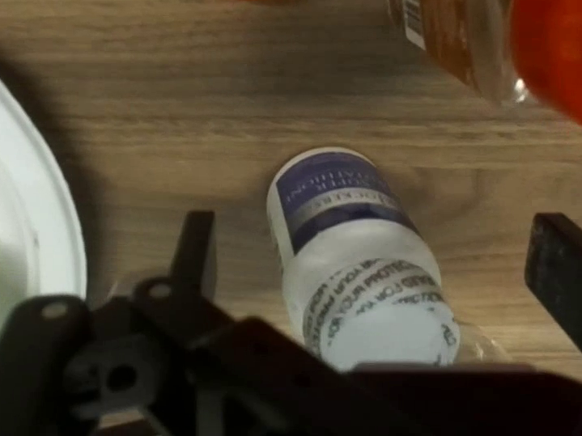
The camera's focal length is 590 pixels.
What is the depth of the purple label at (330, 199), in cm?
19.5
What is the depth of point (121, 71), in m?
0.20
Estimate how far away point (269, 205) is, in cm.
21.7
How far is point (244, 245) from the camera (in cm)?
23.6
